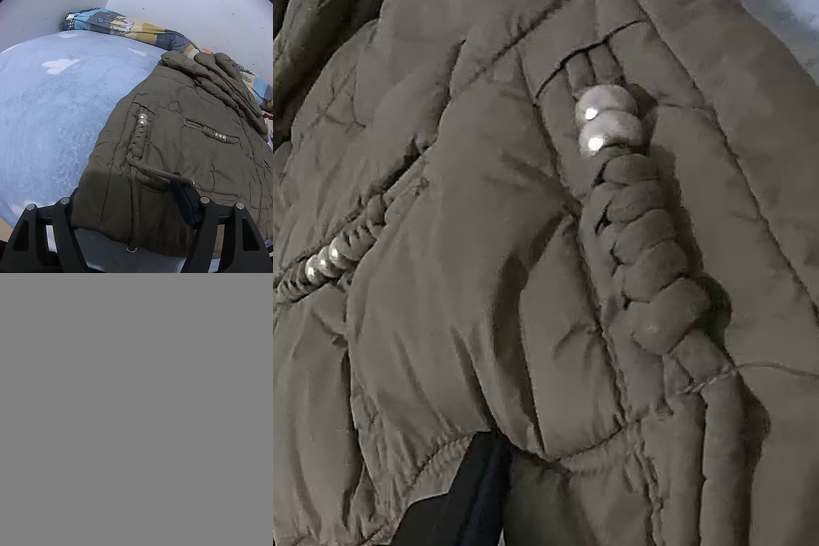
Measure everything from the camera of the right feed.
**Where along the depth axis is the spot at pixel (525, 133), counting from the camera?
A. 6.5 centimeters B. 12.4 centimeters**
B. 12.4 centimeters

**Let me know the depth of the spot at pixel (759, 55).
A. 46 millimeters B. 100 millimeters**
B. 100 millimeters

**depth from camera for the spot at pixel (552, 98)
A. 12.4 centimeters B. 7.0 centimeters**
A. 12.4 centimeters

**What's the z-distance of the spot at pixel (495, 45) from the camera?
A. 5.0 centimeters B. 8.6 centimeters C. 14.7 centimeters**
C. 14.7 centimeters

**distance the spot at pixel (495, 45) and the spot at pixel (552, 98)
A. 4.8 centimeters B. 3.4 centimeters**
B. 3.4 centimeters

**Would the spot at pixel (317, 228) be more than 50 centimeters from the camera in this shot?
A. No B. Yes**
A. No

